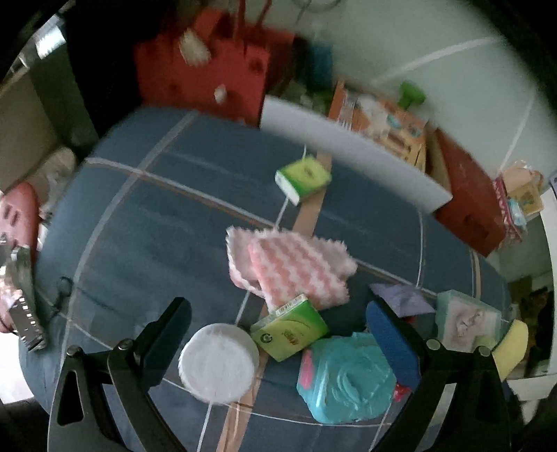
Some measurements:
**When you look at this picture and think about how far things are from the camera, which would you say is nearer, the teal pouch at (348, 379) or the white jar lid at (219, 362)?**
the white jar lid

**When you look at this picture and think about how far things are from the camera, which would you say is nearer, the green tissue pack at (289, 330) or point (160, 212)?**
the green tissue pack at (289, 330)

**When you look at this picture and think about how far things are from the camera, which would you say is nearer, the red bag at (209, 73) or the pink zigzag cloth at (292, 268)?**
the pink zigzag cloth

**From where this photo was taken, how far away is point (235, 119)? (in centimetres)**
35 cm

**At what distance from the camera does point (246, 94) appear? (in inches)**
12 in

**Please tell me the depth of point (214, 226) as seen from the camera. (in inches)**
9 in

